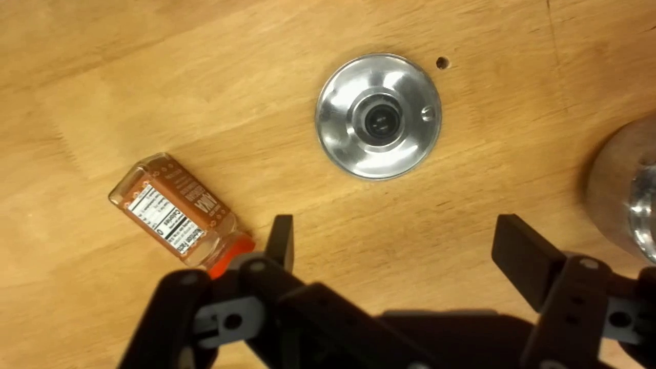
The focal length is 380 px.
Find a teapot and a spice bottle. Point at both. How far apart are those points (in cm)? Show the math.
Teapot: pixel (611, 189), depth ≈ 26.4 cm
Spice bottle: pixel (172, 207), depth ≈ 27.6 cm
Offset across the image ≈ 31.3 cm
Depth offset = 27.6 - 26.4 = 1.2 cm
Straight-line distance = √(offset across the image² + depth offset²) = √(31.3² + 1.2²) = 31.3 cm
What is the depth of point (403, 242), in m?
0.328
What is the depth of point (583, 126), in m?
0.293
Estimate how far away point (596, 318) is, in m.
0.085
